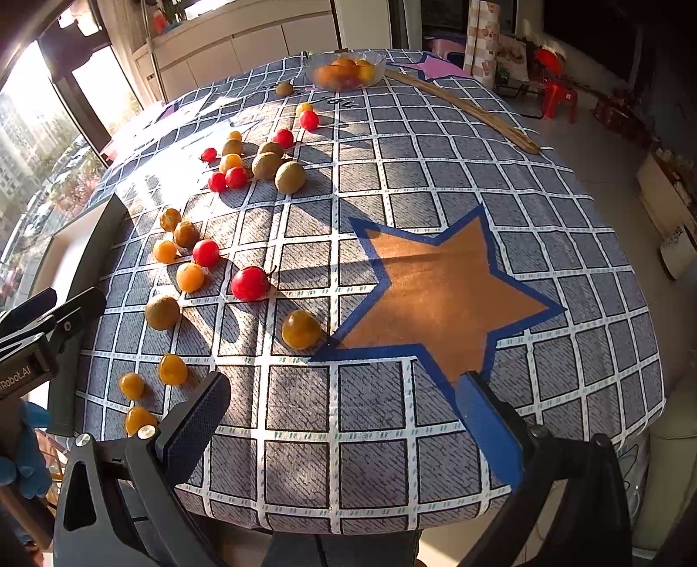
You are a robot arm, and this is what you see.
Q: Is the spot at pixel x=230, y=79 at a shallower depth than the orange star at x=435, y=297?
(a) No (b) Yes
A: a
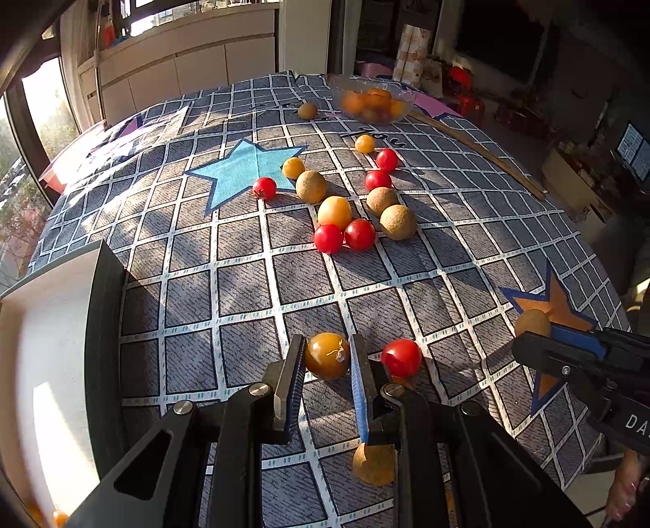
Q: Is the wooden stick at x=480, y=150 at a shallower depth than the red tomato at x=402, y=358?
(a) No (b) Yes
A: a
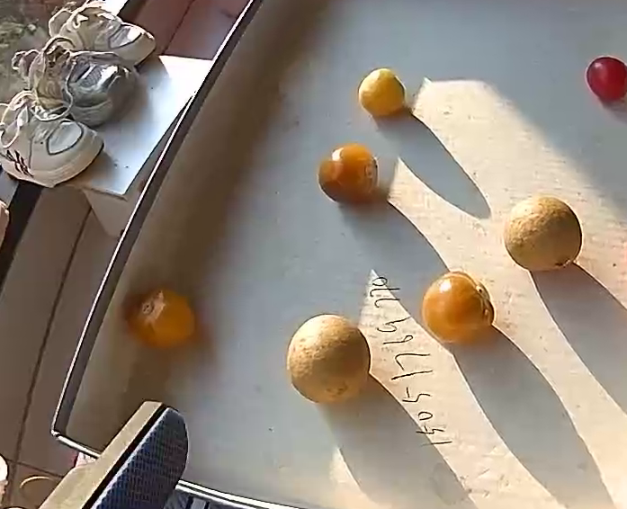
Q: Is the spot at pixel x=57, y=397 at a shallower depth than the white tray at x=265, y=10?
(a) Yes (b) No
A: b
